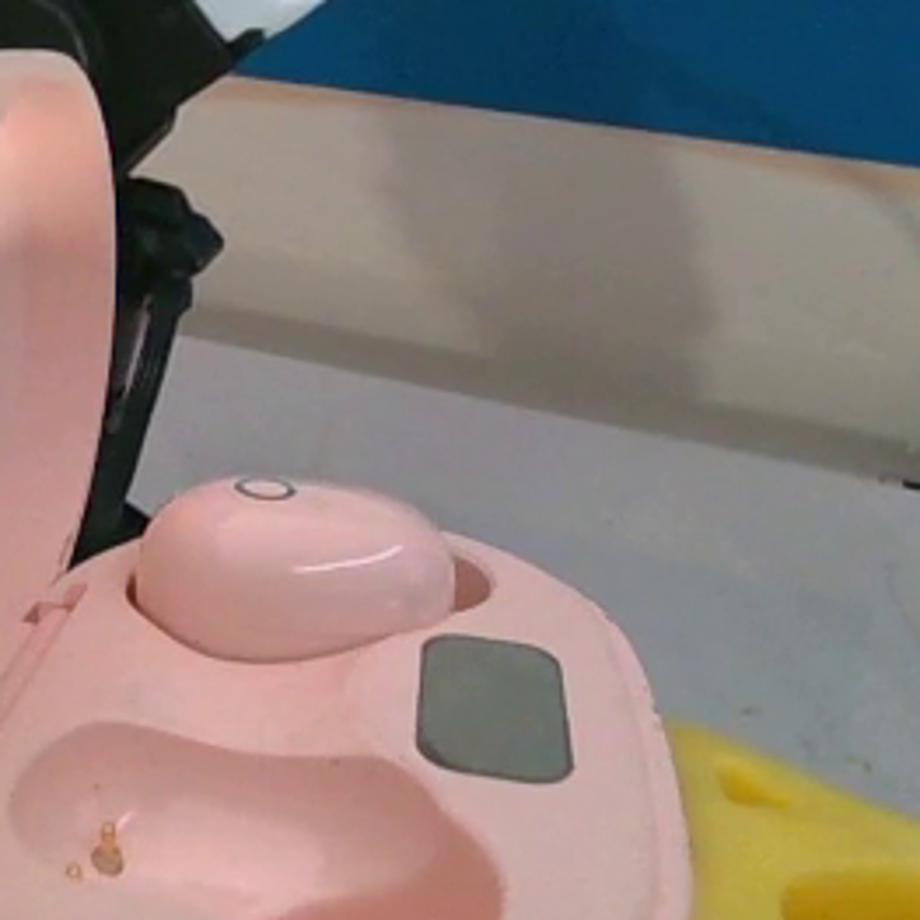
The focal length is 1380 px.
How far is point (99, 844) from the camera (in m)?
0.077
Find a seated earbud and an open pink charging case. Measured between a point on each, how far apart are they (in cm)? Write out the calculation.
Seated earbud: pixel (292, 568), depth ≈ 8.9 cm
Open pink charging case: pixel (320, 869), depth ≈ 7.5 cm
Difference in the image plane ≈ 1.4 cm
Depth difference = 8.9 - 7.5 = 1.4 cm
Total distance = sqrt(difference in the image plane^2 + depth difference^2) = sqrt(1.4^2 + 1.4^2) = 2.0 cm
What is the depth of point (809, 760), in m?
0.463
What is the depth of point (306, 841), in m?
0.076
